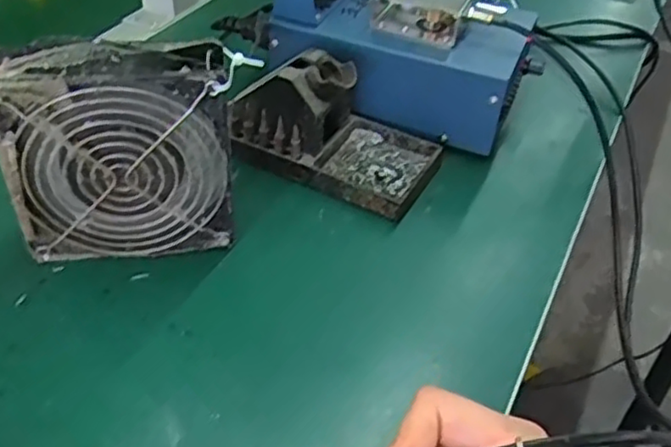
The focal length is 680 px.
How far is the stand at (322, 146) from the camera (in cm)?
46.5
